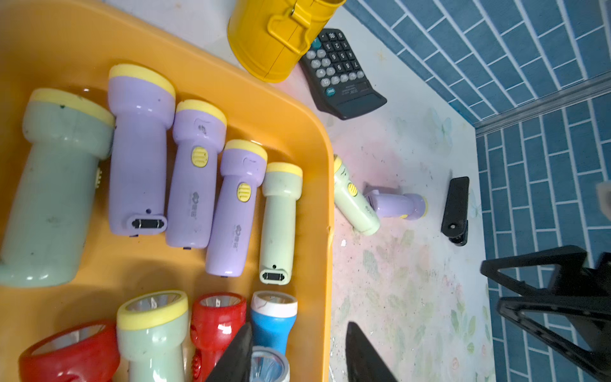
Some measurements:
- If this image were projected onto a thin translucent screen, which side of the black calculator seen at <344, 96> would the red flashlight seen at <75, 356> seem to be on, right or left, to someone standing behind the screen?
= right
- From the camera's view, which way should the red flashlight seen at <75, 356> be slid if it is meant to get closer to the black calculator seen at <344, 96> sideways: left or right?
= right
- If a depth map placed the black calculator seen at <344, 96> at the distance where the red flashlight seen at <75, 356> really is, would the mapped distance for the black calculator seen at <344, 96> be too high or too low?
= too low
